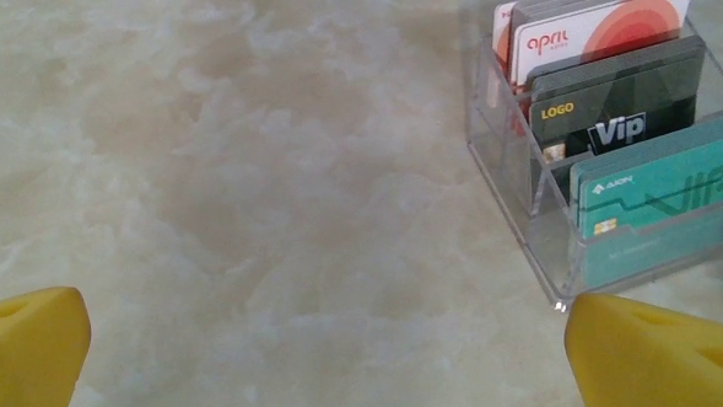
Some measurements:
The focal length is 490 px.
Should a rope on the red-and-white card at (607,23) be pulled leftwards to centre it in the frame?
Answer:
yes
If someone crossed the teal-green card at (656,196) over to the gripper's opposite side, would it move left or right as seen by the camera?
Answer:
left
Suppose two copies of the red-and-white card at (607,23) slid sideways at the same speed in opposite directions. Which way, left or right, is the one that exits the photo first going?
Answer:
right
